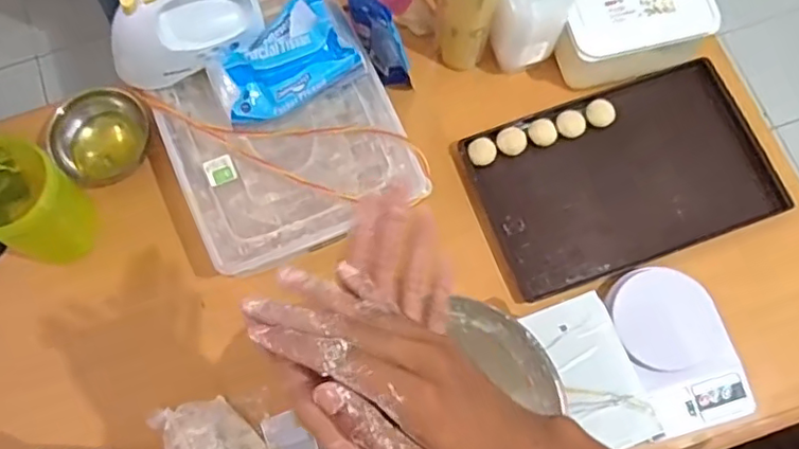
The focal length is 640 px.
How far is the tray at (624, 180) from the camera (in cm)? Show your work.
Edge pixels: (483, 227), (752, 132)
Actual span ≈ 37.6 cm
Apparent span = √((752 - 483)² + (227 - 132)²) = 285 px
Depth = focal length · actual span / apparent span = 640 · 37.6 / 285 = 84.4 cm
